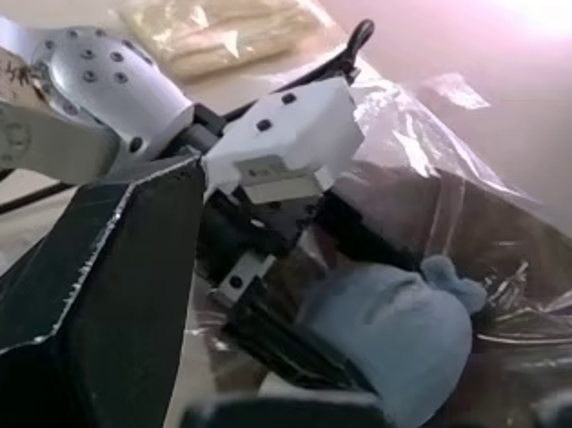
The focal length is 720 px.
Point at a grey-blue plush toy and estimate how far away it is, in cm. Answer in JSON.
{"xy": [402, 323], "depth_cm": 28.1}
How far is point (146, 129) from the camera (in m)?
0.275
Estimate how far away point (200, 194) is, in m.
0.102
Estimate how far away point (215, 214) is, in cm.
25.6
